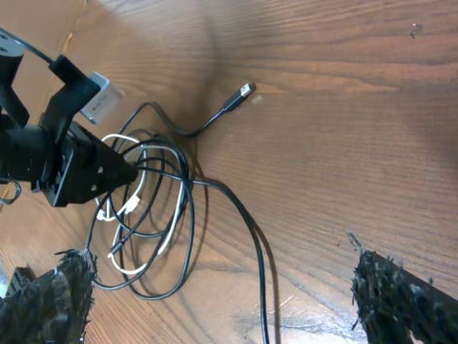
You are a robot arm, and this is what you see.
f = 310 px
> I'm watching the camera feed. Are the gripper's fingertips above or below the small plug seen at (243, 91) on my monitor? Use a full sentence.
In the 2D image, the gripper's fingertips are below the small plug seen at (243, 91).
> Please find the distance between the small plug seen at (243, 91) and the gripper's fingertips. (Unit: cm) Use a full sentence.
Measured at the fingertips, my distance to the small plug seen at (243, 91) is 28.4 cm.
